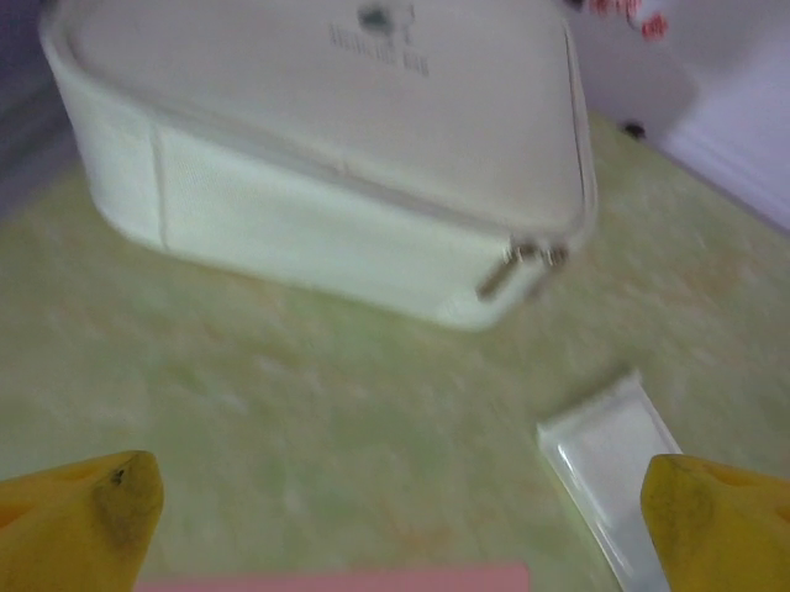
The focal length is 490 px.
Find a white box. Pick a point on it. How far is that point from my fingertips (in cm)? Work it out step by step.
Where the fingertips would meet: at (400, 447), depth ≈ 9.5 cm
White box: at (385, 153), depth ≈ 20.9 cm
Forward = object depth - fingertip depth = 20.9 - 9.5 = 11.4 cm
Right of the fingertips ≈ -0.5 cm
Down from the fingertips ≈ -9.1 cm
Straight-line distance = √(forward² + right² + down²) = √(11.4² + (-0.5)² + (-9.1)²) = 14.6 cm
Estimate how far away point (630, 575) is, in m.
0.257
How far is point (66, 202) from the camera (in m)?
0.250
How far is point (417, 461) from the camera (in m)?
0.252
